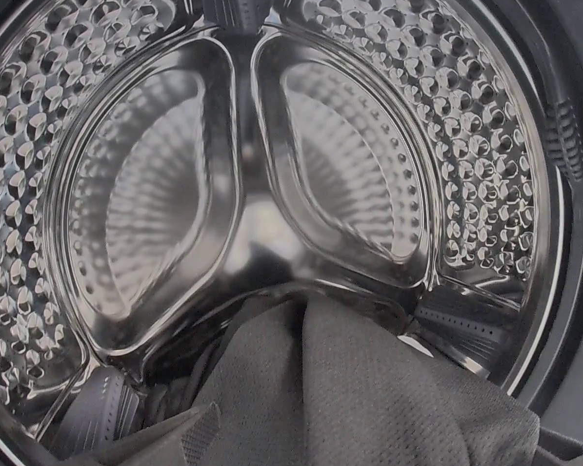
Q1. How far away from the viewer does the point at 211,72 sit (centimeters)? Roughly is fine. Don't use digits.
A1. twenty-four centimetres

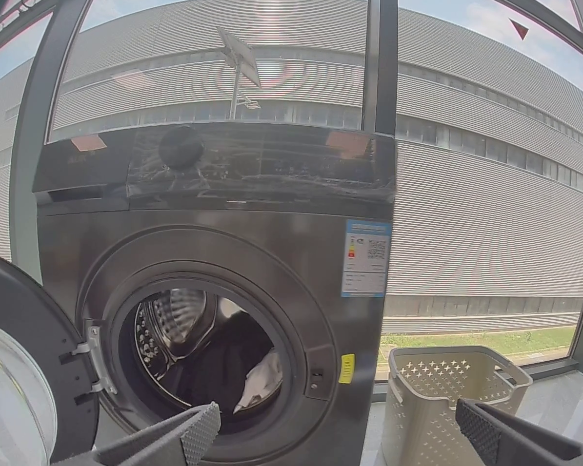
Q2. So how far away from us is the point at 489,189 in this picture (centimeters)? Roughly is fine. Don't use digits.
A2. eighty-six centimetres

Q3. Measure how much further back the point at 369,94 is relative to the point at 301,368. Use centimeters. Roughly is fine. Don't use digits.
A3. forty-five centimetres

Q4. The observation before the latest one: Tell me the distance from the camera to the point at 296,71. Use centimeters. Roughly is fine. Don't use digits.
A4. twenty-five centimetres

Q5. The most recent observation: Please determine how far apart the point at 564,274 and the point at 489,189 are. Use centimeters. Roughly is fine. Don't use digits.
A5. seventy-two centimetres

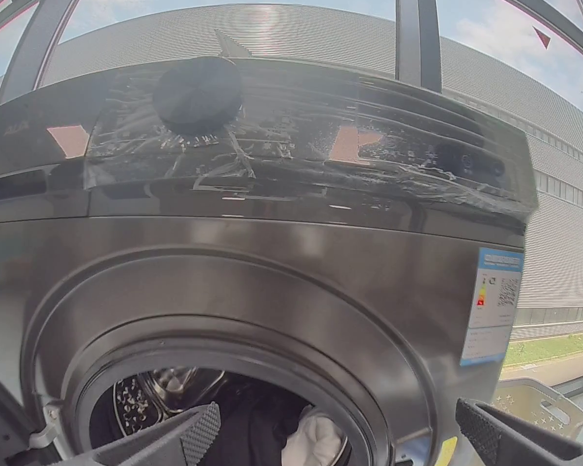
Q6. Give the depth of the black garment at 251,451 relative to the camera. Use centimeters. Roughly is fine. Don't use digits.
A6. twenty-eight centimetres

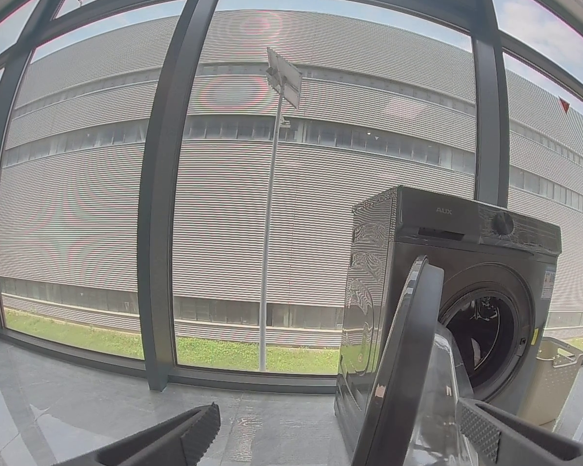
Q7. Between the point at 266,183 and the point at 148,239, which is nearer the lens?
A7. the point at 148,239

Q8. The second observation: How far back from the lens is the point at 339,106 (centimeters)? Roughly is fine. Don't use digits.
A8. ninety centimetres

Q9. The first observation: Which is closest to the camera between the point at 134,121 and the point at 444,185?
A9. the point at 134,121

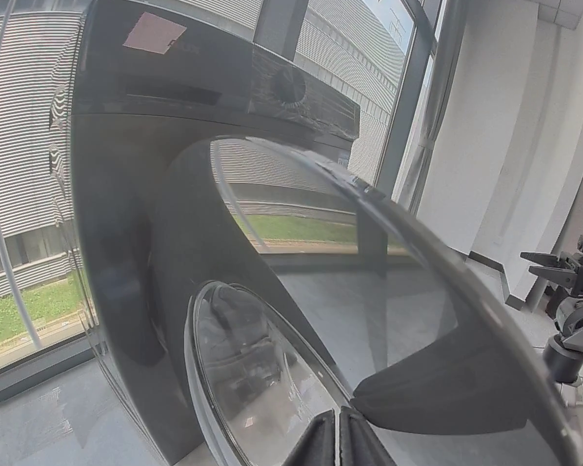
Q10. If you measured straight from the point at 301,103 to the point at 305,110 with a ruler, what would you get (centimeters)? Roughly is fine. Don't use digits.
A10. two centimetres

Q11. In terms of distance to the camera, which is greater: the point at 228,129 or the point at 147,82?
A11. the point at 228,129

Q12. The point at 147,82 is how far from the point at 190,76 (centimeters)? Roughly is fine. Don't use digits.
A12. six centimetres

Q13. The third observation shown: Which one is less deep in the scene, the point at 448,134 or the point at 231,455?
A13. the point at 448,134

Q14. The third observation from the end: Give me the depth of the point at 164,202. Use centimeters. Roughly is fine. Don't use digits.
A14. eighteen centimetres

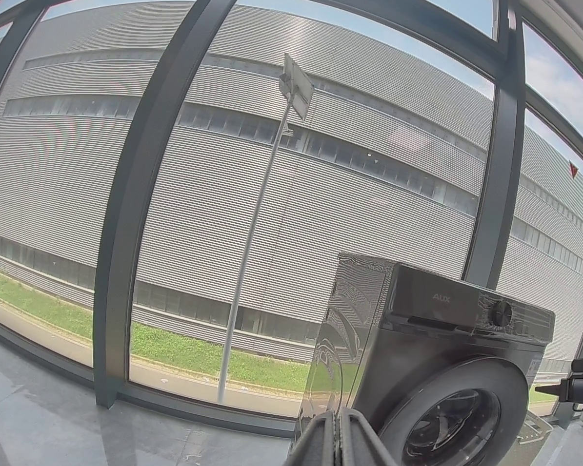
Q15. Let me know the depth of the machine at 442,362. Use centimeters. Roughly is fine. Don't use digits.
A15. forty-three centimetres

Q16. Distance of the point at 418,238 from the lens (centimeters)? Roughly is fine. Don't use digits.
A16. one hundred two centimetres

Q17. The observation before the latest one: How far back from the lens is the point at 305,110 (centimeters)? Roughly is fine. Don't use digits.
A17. forty-six centimetres

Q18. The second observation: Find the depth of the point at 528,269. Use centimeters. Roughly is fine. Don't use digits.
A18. eighty-seven centimetres

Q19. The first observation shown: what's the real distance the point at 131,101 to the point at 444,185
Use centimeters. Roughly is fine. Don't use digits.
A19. thirty-five centimetres

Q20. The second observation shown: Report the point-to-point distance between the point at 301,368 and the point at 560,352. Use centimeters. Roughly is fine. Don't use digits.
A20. one hundred sixty-nine centimetres

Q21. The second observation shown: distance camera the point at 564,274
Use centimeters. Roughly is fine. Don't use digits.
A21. eighty-six centimetres

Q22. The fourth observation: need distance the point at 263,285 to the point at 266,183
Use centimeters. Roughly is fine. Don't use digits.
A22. forty-five centimetres

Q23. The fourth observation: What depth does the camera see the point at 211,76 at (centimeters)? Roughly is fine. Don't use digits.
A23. one hundred thirteen centimetres

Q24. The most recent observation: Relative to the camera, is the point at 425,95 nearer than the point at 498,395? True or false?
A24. false

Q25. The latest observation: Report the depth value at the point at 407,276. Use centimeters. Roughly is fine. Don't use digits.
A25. forty-two centimetres

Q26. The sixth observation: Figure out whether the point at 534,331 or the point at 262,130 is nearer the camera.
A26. the point at 534,331

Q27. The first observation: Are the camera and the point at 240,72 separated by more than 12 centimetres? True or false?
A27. true

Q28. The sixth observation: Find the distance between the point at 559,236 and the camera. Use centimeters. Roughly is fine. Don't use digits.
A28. one hundred six centimetres

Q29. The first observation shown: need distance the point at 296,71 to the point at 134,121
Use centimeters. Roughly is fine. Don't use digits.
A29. seventeen centimetres

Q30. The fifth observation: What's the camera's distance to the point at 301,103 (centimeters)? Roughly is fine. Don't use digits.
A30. forty-five centimetres

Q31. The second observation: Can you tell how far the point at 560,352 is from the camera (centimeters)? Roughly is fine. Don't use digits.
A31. eighty-seven centimetres

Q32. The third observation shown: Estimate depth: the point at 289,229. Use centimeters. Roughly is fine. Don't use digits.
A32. nineteen centimetres

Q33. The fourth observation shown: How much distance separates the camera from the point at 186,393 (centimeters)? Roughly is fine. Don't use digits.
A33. ninety-seven centimetres

